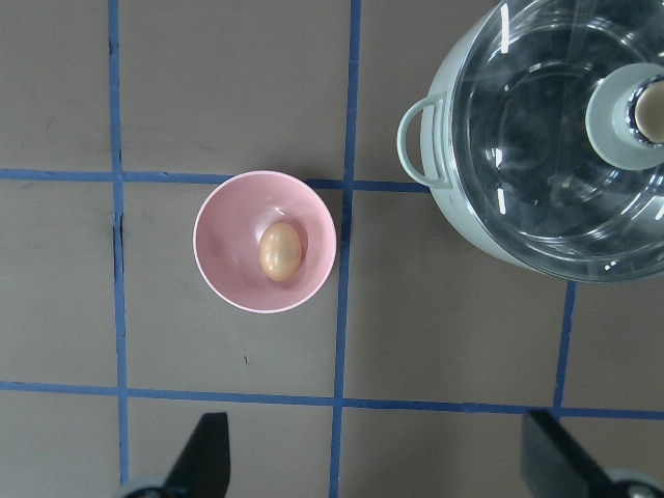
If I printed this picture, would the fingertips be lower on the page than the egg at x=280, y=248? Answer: Yes.
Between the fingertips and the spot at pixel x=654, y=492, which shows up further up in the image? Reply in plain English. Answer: In the image, the fingertips appear further up.
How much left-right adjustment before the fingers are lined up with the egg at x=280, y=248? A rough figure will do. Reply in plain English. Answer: The lateral move that lines the hand up with the egg at x=280, y=248 is 7cm to the left.
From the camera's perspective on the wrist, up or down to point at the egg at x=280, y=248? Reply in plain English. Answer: In the wrist camera image, pointing straight at the egg at x=280, y=248 requires the gripper to move up.
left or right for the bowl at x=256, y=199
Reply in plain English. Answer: The bowl lies to the gripper's left.
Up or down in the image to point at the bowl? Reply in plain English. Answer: The gripper, to aim squarely at the bowl, must move in the image up.
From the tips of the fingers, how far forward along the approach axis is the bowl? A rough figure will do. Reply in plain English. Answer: The approach depth from the fingertips to the bowl is about 33cm.
